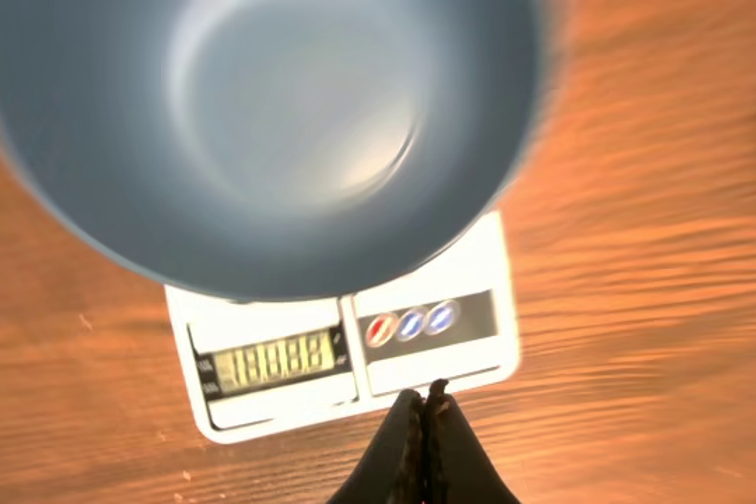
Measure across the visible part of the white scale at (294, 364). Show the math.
Real size ≈ 15.4 cm
Opposite edges: (183, 369), (511, 293)
Size in pixels = √((511 - 183)² + (369 - 293)²) = 337 px
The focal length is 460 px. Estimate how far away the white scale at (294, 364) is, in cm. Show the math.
Depth = focal length · real size / size in pixels = 460 · 15.4 / 337 = 21.0 cm
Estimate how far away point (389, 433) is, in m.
0.073
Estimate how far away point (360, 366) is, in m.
0.213
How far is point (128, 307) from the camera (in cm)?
21.7
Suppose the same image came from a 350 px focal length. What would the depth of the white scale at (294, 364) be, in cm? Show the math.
Depth = focal length · real size / size in pixels = 350 · 15.4 / 337 = 16.0 cm
